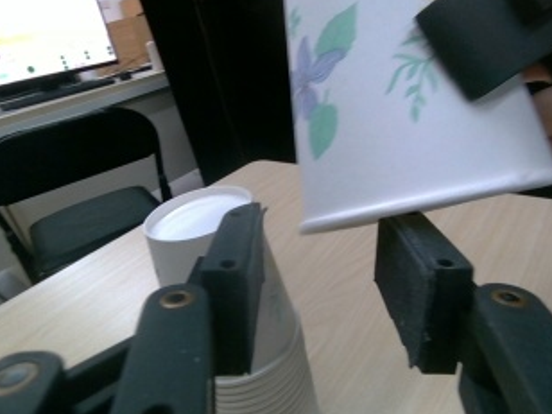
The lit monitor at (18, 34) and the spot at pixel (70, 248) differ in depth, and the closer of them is the spot at pixel (70, 248).
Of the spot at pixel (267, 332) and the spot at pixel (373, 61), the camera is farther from the spot at pixel (267, 332).
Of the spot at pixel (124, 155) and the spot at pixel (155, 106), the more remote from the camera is the spot at pixel (155, 106).
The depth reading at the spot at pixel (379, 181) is four inches.
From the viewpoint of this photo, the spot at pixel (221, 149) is sixty-two inches away.
